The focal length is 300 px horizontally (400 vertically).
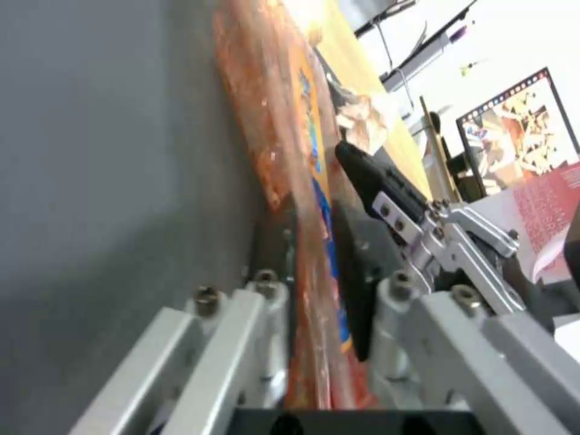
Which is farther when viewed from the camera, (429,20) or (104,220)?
(429,20)

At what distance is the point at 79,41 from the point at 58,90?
2.3 centimetres

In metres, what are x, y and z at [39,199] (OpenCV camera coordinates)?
(-0.079, -0.005, 0.092)

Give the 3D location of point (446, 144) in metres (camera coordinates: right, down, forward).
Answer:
(0.869, -0.313, 1.620)

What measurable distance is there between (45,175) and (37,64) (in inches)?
1.30

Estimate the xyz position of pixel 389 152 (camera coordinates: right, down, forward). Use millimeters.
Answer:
(177, -89, 518)

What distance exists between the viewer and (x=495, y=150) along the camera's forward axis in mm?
1301

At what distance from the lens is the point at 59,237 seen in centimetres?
9.3

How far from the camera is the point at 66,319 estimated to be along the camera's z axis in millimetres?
88

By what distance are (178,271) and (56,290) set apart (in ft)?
0.139

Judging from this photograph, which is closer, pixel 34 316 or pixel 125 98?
pixel 34 316

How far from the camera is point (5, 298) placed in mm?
79

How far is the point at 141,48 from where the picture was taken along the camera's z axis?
14.3 cm

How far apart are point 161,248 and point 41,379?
4.9 cm

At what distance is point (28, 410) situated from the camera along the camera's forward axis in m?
0.076

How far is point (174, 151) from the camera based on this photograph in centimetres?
14.0

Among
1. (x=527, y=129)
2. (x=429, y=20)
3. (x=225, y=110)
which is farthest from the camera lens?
(x=429, y=20)

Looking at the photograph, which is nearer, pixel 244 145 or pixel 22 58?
pixel 22 58

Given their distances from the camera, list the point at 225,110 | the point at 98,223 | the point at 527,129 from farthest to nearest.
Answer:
the point at 527,129 > the point at 225,110 > the point at 98,223

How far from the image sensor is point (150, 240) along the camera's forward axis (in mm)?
117

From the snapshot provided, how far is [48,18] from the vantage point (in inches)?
4.37

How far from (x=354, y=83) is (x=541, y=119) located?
1250 millimetres

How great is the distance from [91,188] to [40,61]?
0.039 metres
